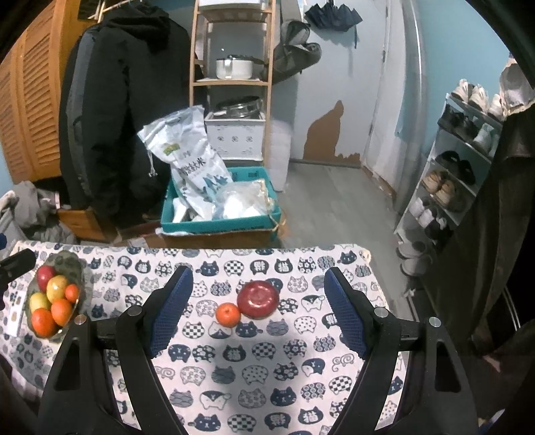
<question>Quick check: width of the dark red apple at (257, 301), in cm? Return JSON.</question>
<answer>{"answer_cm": 7.2}</answer>
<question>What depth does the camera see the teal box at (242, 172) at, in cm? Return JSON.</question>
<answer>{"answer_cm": 77.2}</answer>
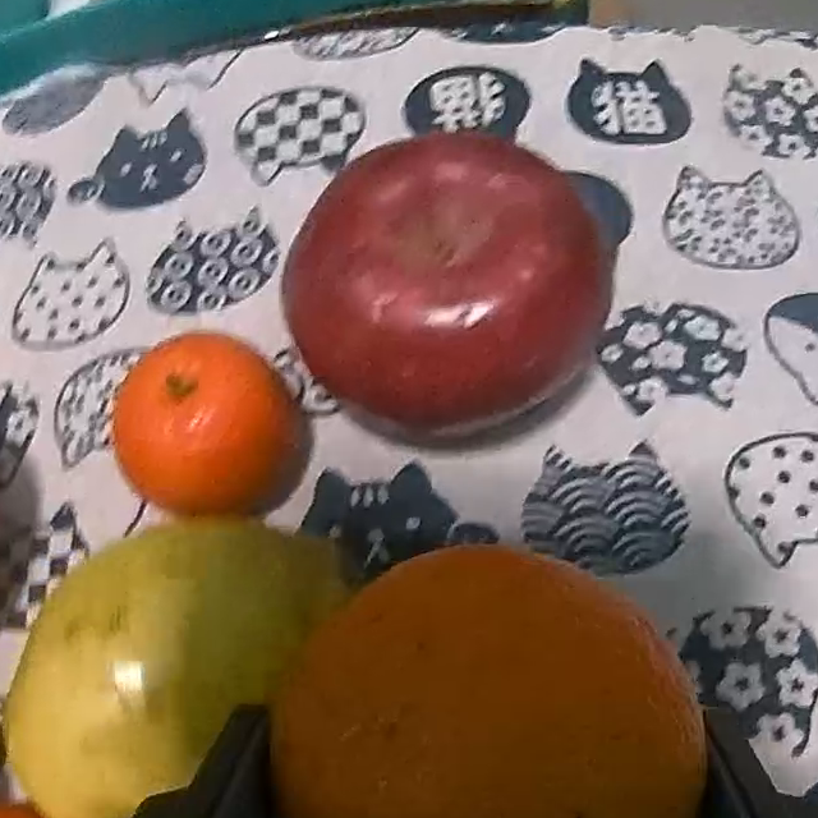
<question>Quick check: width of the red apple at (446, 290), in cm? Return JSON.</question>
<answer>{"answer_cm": 6.8}</answer>
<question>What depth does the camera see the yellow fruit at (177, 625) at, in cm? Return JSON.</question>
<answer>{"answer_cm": 12.7}</answer>
